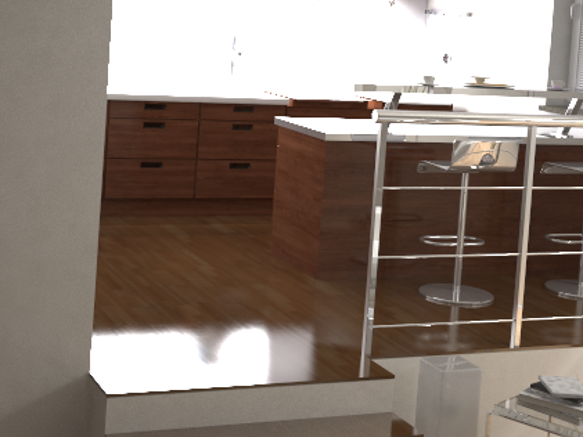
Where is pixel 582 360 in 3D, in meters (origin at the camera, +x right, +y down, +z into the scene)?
(1.33, 0.64, 5.77)

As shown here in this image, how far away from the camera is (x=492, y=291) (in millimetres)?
6634

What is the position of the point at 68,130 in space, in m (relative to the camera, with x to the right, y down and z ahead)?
(-0.84, -0.33, 4.56)

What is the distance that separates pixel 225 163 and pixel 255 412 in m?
3.43

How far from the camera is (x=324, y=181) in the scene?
21.3 feet

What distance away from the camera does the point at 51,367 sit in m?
4.72

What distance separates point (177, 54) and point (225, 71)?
0.37 meters

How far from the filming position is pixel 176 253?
6.93m

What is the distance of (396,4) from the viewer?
906 cm

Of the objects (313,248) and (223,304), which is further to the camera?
(313,248)

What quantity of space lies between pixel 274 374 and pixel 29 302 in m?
1.02

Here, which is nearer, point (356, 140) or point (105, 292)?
point (105, 292)

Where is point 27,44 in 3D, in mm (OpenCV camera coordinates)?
(-981, -640, 4422)

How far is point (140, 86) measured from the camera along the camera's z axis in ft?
27.2

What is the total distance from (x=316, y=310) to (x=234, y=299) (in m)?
0.41

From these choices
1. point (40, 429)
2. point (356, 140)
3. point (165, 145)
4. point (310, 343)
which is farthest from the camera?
point (165, 145)

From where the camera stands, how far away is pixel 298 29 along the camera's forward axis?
878cm

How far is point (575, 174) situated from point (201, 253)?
222 centimetres

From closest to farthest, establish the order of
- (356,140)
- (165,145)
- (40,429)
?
(40,429)
(356,140)
(165,145)

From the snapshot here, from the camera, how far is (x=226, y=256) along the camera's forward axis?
6960 millimetres

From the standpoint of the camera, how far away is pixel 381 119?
16.7 feet

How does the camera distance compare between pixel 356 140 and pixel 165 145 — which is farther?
pixel 165 145

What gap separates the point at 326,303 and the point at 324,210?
0.62 m
